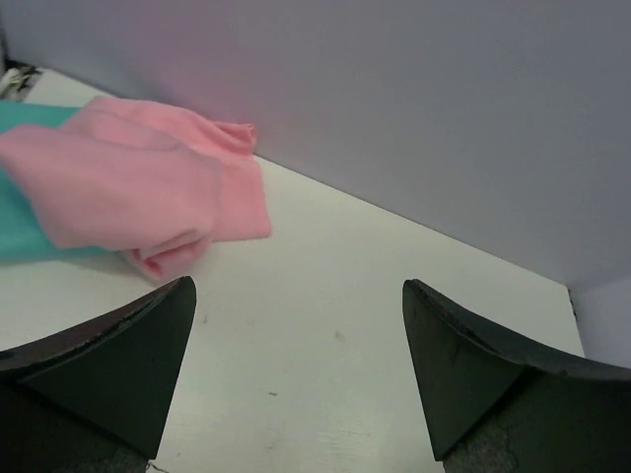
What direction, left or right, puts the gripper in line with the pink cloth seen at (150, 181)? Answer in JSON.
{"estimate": "left"}
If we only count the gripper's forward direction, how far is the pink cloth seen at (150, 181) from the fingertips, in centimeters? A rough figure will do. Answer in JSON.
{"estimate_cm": 21}
